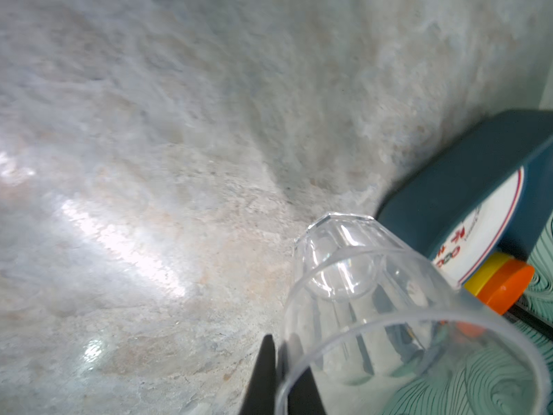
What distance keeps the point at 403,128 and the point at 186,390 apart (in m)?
0.31

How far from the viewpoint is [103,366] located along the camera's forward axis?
0.17 metres

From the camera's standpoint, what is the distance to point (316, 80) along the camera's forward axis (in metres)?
0.16

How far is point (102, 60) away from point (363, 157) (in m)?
0.18

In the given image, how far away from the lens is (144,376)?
0.638ft

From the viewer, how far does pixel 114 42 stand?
10.5 centimetres

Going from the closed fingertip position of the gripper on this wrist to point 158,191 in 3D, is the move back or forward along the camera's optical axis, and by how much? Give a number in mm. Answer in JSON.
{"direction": "forward", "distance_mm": 47}

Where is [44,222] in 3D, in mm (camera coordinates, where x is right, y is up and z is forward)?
(-118, -7, 120)

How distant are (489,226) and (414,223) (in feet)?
0.69

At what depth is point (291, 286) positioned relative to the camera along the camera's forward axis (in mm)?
235

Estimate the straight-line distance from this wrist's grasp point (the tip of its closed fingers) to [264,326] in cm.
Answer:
16.4

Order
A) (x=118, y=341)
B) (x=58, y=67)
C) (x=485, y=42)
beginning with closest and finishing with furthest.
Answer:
(x=58, y=67) → (x=118, y=341) → (x=485, y=42)

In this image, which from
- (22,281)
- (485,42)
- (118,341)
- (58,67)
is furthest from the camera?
(485,42)

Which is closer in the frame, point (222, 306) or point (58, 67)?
point (58, 67)

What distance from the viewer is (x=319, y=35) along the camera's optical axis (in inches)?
5.71

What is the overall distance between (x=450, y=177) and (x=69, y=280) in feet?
0.97

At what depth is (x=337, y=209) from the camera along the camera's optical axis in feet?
0.71

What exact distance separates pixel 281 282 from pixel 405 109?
185 millimetres

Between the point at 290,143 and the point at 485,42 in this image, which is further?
the point at 485,42

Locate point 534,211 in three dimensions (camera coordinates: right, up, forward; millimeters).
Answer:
(353, -5, 314)

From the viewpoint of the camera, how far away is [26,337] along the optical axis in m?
0.14

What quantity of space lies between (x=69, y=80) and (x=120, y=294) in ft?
0.39

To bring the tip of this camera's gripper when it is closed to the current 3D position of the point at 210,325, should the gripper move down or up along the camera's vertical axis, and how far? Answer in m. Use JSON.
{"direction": "down", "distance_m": 0.045}

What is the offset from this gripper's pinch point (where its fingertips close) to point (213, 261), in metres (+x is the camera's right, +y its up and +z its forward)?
(-0.048, 0.014, 0.086)

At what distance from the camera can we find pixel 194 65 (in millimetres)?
122

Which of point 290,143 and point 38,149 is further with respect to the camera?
point 290,143

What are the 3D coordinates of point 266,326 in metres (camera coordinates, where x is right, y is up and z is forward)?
(-0.010, -0.118, 0.243)
